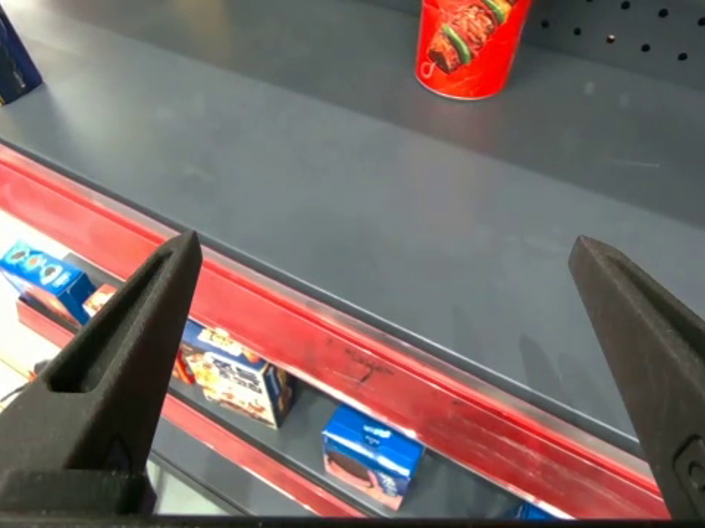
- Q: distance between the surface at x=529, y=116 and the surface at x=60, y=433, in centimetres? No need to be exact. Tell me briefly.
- Straight line: 36 cm.
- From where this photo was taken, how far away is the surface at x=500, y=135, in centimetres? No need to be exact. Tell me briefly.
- About 34 cm from the camera.
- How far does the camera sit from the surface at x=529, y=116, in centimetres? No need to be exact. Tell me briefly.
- About 35 cm from the camera.
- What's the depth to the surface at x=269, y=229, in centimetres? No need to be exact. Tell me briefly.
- Close to 28 cm.
